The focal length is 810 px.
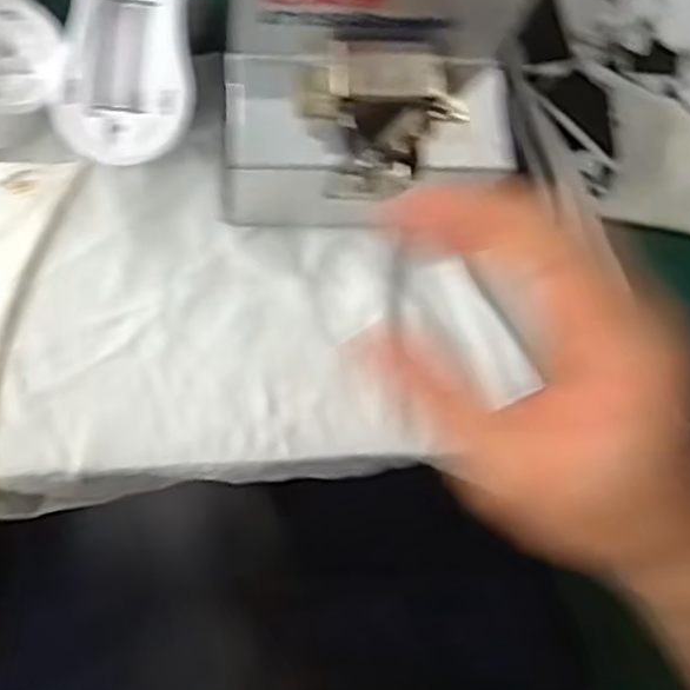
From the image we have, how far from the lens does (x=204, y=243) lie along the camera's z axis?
0.406m

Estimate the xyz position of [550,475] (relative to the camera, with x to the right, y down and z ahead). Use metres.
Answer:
(0.058, 0.035, 0.257)

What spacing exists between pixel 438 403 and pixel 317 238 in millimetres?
184

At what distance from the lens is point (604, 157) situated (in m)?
0.440

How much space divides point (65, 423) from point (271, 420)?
3.88 inches

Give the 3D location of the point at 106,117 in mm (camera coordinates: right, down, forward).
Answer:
(-113, -107, 358)

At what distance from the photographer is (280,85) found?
0.345 metres

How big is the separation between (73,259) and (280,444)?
13.8 cm

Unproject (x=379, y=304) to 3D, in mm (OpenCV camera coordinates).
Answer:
(15, -23, 416)

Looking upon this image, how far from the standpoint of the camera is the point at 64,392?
0.385m

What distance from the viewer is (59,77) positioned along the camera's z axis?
34.7 cm

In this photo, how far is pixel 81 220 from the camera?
0.400 metres

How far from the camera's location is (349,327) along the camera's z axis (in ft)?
1.351

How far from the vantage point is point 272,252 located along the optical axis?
0.415m

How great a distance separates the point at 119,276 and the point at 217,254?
51mm

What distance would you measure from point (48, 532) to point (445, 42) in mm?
369

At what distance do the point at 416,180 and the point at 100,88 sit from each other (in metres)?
0.154

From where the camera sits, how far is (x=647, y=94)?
44.1 centimetres
